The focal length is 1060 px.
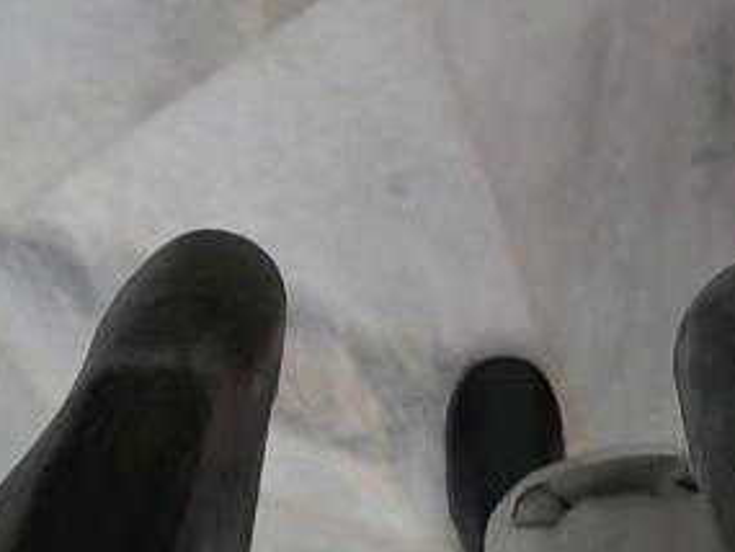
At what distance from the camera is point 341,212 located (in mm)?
669

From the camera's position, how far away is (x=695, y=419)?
0.100 metres

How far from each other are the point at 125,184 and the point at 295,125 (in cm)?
11.6

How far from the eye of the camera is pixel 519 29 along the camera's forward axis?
673 millimetres

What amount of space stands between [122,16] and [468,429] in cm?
34.9

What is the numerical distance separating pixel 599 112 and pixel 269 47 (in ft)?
0.709

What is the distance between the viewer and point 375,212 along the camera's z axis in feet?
2.190

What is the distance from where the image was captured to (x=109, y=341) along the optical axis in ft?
0.288

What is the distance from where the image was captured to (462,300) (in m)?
0.658

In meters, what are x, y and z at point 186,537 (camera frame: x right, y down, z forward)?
(-0.011, 0.017, 0.067)

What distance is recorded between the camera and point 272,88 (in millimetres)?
682

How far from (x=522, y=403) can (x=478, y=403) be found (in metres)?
0.027

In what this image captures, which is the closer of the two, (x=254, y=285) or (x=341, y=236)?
(x=254, y=285)

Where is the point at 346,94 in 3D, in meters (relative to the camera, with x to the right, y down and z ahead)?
(-0.013, -0.116, 0.677)

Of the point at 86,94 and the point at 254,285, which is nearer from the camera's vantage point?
the point at 254,285

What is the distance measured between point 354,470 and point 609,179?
0.793 feet

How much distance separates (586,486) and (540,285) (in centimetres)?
37.4

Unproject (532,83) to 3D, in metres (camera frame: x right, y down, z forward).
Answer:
(0.105, -0.122, 0.668)

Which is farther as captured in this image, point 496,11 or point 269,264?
point 496,11

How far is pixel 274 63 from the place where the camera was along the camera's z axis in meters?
0.683

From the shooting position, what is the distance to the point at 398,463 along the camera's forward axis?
25.60 inches
